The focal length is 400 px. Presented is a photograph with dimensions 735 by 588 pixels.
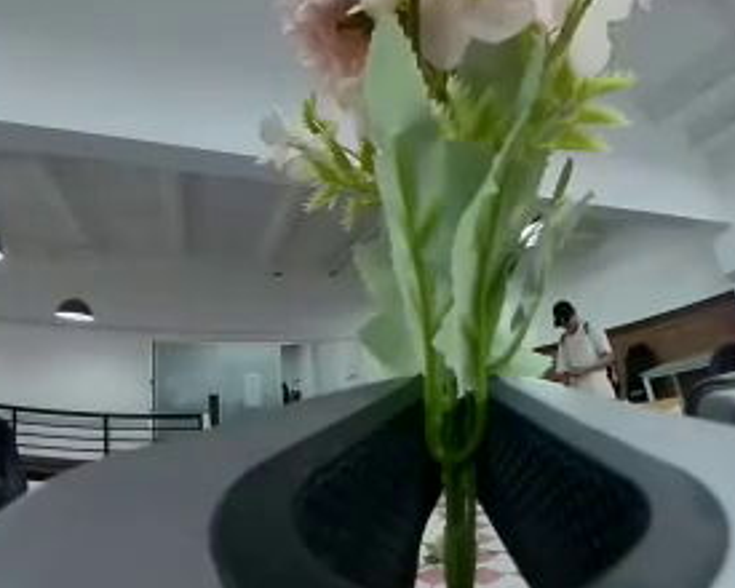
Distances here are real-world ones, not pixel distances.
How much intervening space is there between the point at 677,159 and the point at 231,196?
5.862m

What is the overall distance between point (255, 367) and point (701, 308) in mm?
8062

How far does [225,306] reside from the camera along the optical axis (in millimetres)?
7580

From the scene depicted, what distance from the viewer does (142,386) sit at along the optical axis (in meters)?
7.111

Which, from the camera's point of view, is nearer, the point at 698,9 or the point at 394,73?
the point at 394,73

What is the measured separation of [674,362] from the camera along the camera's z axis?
5.337m

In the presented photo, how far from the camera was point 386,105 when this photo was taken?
0.085 meters

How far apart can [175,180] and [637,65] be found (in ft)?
18.459

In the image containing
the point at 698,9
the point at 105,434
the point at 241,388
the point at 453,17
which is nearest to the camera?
the point at 453,17

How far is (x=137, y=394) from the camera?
7044 mm

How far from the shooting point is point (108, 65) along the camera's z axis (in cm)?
173.5

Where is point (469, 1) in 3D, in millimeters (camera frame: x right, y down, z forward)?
(23, -71, 79)

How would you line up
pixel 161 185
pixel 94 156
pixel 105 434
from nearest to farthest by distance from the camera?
pixel 94 156
pixel 161 185
pixel 105 434

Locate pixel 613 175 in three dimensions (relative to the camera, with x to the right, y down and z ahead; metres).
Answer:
(2.278, -1.025, 3.163)

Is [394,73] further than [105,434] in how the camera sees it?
No

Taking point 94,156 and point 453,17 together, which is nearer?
point 453,17

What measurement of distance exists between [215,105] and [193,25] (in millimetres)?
621

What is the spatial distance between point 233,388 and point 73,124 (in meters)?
7.230

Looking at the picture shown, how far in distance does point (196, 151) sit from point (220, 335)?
6.092 metres

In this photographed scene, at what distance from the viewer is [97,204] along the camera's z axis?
5189mm

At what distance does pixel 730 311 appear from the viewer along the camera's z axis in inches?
173.41

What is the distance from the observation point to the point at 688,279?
4.883 meters

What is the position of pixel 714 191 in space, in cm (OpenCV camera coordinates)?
(474.8, -116.7, 414.3)
